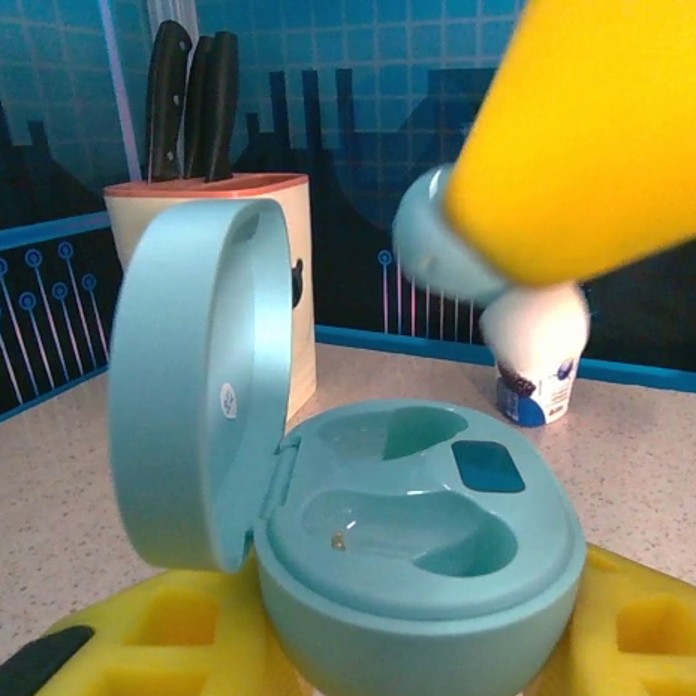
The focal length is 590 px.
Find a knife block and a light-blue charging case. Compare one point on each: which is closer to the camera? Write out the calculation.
Knife block: at (133, 202), depth ≈ 42.4 cm
Light-blue charging case: at (413, 530), depth ≈ 6.9 cm
Comparison: 6.9 < 42.4
Answer: light-blue charging case
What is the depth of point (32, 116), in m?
0.552
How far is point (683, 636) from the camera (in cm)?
6.5
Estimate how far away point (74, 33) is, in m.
0.580
